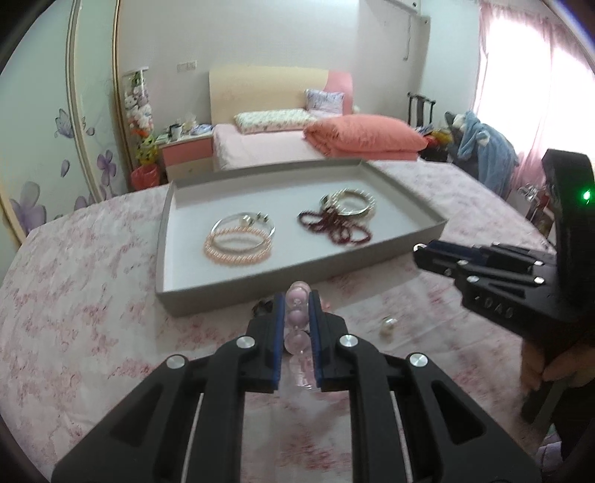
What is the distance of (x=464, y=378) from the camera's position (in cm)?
12.8

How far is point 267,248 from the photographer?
0.777 feet

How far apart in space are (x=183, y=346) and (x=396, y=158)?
1478mm

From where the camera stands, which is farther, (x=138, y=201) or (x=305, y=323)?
(x=138, y=201)

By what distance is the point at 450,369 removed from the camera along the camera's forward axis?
5.40 inches

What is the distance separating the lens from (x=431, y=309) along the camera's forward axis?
0.186 metres

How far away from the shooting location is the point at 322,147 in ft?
4.393

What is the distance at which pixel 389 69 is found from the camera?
2.039m

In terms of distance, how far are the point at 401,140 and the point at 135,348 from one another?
4.939 ft

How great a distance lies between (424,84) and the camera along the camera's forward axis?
7.083 feet

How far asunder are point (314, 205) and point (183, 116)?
2.064 m

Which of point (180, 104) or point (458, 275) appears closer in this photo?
point (458, 275)

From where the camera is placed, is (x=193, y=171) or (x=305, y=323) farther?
(x=193, y=171)

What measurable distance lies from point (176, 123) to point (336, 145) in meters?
1.519

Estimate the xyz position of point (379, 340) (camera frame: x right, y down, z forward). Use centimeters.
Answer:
(6.7, 8.0, 16.5)

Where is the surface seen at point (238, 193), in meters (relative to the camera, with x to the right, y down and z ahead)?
(-0.086, -0.072, 0.323)

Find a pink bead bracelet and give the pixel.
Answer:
(297, 327)

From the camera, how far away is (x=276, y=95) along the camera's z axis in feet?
6.057

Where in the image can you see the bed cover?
(74, 297)
